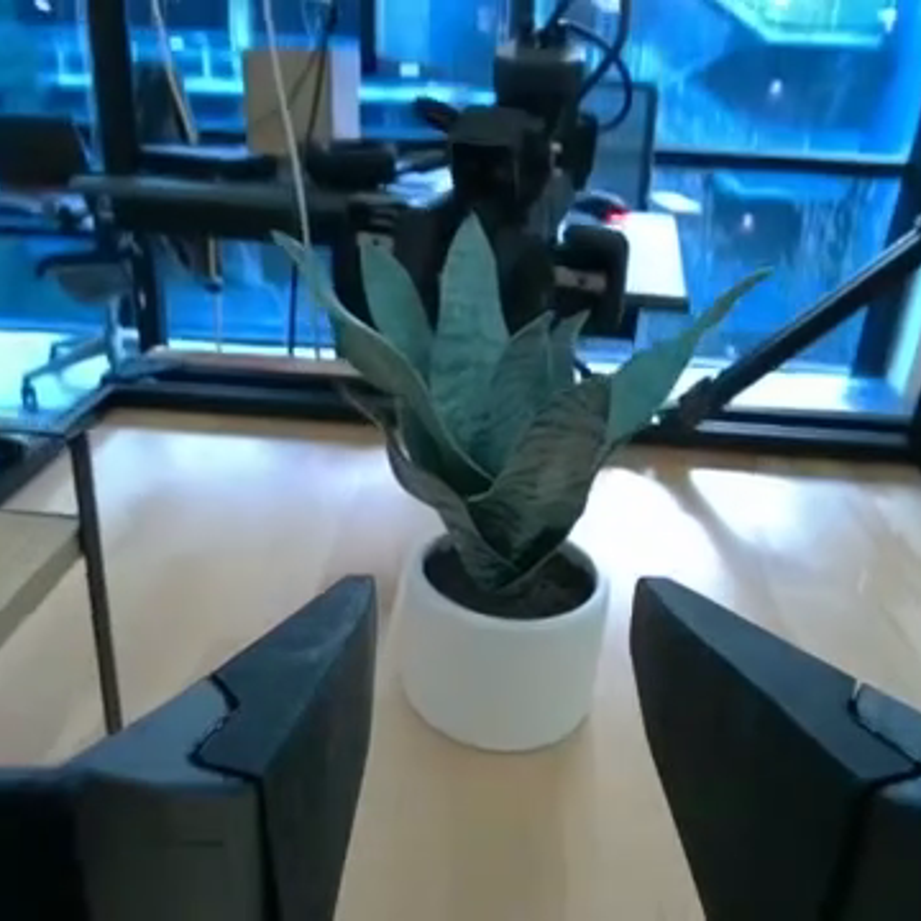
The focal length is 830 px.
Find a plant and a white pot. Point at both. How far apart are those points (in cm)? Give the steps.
Plant: at (459, 420), depth ≈ 35.7 cm
White pot: at (497, 674), depth ≈ 37.7 cm
Gap across the image ≈ 11.5 cm
Depth gap = 37.7 − 35.7 = 2.0 cm
Total distance = √(gap across the image² + depth gap²) = √(11.5² + 2.0²) = 11.7 cm
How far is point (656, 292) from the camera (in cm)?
98.4
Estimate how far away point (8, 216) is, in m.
1.893
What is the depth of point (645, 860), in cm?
34.5
